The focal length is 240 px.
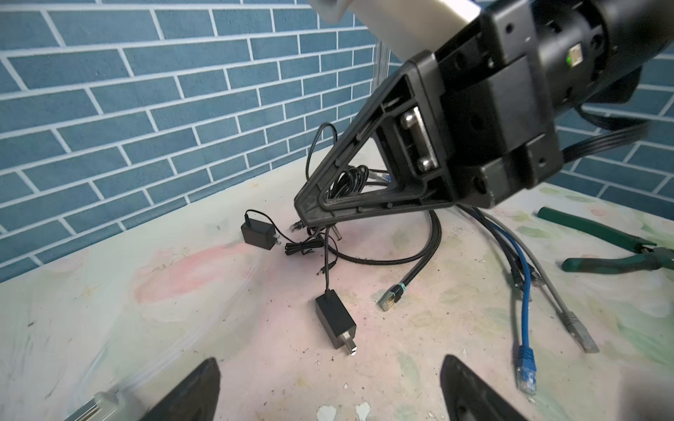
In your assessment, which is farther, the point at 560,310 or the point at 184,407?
the point at 560,310

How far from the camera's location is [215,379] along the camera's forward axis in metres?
0.09

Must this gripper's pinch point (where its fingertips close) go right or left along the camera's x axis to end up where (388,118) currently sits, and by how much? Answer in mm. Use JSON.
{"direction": "right", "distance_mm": 30}

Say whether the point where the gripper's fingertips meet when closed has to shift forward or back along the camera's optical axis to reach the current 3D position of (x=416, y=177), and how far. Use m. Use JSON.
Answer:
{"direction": "forward", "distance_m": 0.025}

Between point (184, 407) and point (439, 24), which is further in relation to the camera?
point (439, 24)

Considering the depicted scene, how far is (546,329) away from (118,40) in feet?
2.28

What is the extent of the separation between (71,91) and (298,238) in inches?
15.50

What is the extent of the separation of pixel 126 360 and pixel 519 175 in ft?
1.28

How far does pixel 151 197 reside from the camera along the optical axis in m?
0.48

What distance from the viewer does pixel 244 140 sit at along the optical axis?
0.56 meters

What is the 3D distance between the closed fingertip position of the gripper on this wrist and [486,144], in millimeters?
108

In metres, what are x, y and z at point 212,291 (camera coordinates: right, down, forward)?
(-0.165, 0.080, 0.337)

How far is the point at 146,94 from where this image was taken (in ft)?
1.33

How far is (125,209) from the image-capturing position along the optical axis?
1.510 ft

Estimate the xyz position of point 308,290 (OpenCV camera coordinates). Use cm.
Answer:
(-2.8, 7.9, 33.2)

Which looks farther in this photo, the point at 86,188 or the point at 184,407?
the point at 86,188

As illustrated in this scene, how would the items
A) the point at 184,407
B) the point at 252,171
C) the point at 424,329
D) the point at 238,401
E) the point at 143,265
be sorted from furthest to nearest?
1. the point at 252,171
2. the point at 143,265
3. the point at 424,329
4. the point at 238,401
5. the point at 184,407

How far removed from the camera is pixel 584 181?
1.683ft

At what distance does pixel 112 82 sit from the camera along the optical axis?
1.228ft

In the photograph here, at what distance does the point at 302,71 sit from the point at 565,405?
27.20 inches

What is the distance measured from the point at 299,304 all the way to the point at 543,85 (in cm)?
29.4

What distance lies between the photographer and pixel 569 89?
0.359ft

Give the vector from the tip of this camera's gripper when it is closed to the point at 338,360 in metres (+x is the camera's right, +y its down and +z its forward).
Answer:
(0.013, 0.083, 0.168)

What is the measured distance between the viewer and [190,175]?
1.682 ft

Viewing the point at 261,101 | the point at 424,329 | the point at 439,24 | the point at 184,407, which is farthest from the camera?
the point at 261,101

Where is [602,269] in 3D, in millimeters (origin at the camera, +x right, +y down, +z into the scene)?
(382, 50, 327)

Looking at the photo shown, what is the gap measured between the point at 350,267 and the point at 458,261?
6.55 inches
